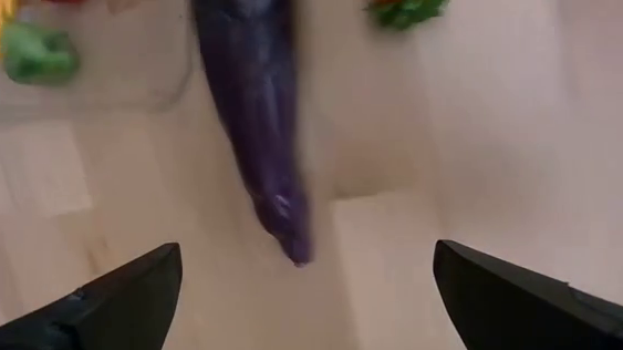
- required lateral move for the purple eggplant: Left.
- tool tip to the purple eggplant along axis: 5.4 centimetres.
- Up/down to aim the gripper at the purple eggplant (camera frame): Up.
